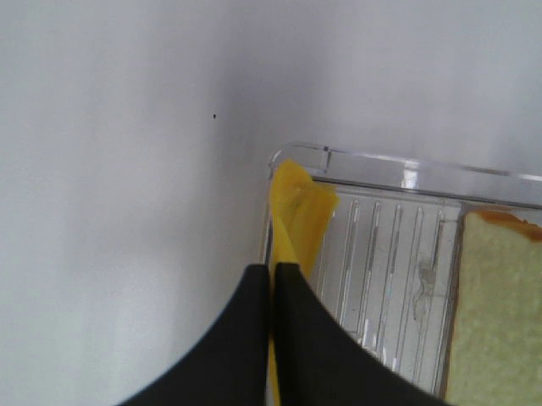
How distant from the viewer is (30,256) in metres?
0.178

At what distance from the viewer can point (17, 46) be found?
0.173m

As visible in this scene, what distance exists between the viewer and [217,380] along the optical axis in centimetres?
6.6

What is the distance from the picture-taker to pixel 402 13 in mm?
201

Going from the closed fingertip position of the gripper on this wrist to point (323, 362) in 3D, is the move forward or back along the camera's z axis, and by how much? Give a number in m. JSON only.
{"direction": "back", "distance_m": 0.050}

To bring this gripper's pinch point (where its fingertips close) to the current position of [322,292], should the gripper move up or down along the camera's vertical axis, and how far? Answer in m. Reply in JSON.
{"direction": "down", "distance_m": 0.021}

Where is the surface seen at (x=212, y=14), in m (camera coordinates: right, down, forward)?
(-0.025, -0.075, 0.185)

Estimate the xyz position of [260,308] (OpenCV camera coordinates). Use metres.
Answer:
(-0.002, 0.027, 0.091)

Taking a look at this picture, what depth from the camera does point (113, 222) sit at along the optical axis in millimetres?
183

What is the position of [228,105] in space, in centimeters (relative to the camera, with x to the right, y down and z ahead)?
(-1.9, -3.6, 18.9)

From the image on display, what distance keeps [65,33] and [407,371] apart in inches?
8.81

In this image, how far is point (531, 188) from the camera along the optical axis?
0.715ft

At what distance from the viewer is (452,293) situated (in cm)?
21.2

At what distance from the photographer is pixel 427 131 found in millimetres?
207

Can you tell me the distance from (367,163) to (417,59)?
5.6cm

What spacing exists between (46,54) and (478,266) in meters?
0.210

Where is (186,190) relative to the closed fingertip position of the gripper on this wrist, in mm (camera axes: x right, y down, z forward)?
(-37, -29, 67)

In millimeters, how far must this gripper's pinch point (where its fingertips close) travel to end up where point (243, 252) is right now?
74

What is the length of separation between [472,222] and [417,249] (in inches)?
1.13

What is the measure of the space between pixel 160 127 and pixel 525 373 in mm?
179

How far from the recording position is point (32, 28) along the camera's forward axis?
174mm

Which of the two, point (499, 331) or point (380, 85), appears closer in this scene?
point (499, 331)

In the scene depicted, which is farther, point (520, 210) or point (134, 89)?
point (520, 210)

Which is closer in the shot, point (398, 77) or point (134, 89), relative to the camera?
point (134, 89)

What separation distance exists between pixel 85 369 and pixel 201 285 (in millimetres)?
61
